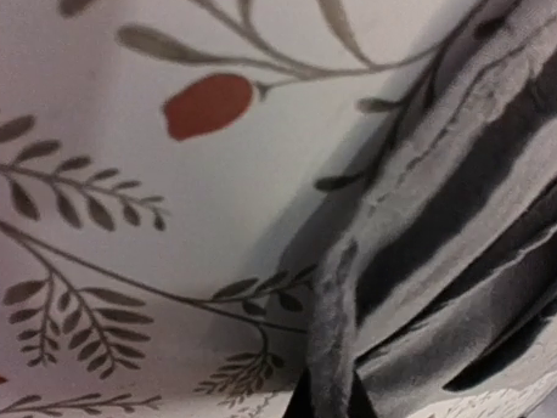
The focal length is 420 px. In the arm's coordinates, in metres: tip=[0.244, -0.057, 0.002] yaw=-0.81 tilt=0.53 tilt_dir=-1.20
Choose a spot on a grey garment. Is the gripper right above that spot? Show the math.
Grey garment: pixel (524, 168)
Where the gripper would land: (322, 373)
Offset right in the picture ≈ 0.042 m
Offset up in the picture ≈ 0.054 m
Picture right, in the arm's axes = (cos(yaw), sin(yaw)) = (cos(-0.81), sin(-0.81)) = (0.689, -0.724)
Picture up, in the arm's axes = (-sin(yaw), cos(yaw)) = (0.724, 0.689)
Move = offset right × picture right + offset up × picture up = 0.042 × (0.689, -0.724) + 0.054 × (0.724, 0.689) = (0.068, 0.007) m
Target = tip + move = (0.244, -0.057) + (0.068, 0.007) = (0.312, -0.050) m
Length of the move = √(0.068² + 0.007²) = 0.068 m
Lined up (within 0.02 m)? 0.068 ≥ 0.02, so no
